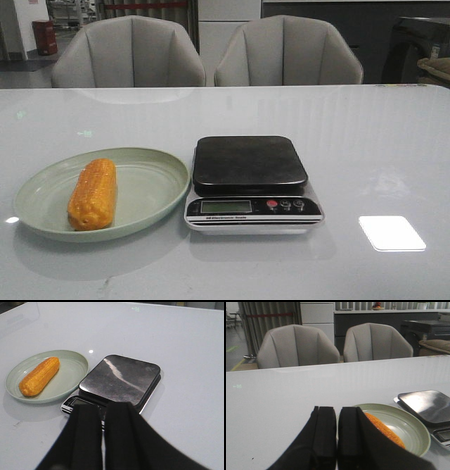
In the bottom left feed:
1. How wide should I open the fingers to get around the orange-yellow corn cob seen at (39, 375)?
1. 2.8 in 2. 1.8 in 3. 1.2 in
2. 1.8 in
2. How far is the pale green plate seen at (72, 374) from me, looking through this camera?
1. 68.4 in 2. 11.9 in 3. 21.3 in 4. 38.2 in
3. 21.3 in
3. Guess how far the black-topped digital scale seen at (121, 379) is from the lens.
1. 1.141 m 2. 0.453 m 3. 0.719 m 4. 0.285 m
2. 0.453 m
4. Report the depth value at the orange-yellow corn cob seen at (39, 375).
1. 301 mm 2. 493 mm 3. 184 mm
2. 493 mm
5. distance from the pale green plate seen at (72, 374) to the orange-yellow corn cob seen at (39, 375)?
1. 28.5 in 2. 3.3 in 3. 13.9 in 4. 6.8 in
2. 3.3 in
